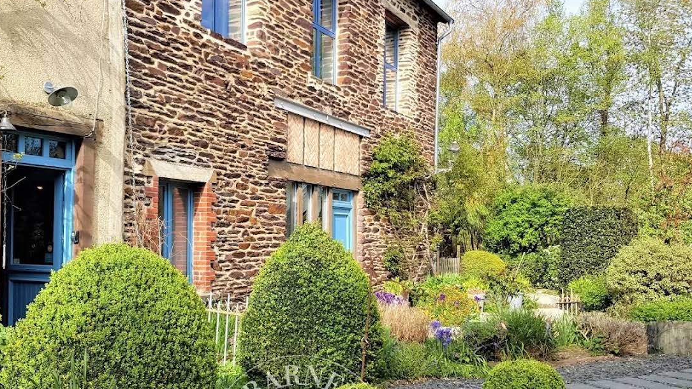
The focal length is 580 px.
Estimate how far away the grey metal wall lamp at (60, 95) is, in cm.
630.5
